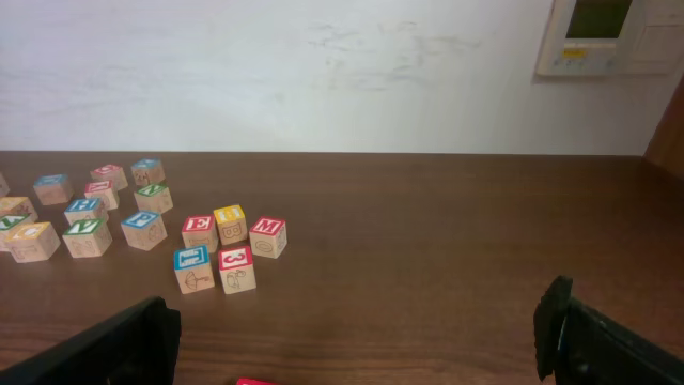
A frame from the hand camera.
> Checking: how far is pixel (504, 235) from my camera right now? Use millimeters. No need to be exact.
414 mm
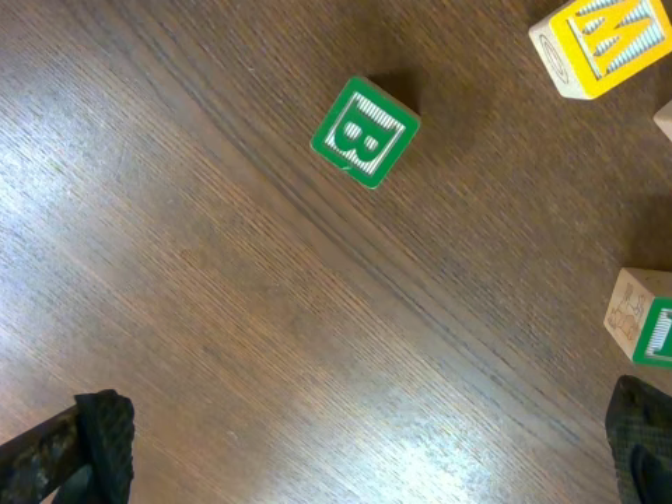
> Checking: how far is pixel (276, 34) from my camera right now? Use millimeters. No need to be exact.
187 mm
